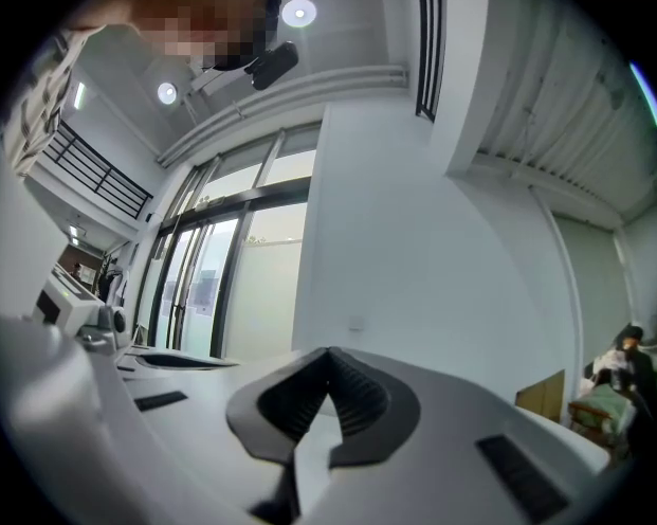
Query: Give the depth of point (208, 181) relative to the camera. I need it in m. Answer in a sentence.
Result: In this image, the depth of point (208, 181) is roughly 2.492 m.
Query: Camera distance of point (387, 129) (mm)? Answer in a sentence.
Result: The depth of point (387, 129) is 1384 mm.
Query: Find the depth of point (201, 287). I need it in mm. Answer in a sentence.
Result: Point (201, 287) appears at a camera distance of 1542 mm.
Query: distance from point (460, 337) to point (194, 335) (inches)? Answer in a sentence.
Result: Measured point to point, point (460, 337) and point (194, 335) are 92.6 in apart.
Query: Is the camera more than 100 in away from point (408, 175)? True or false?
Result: false
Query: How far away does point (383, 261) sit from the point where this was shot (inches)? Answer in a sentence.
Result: Looking through the camera, point (383, 261) is about 36.3 in away.
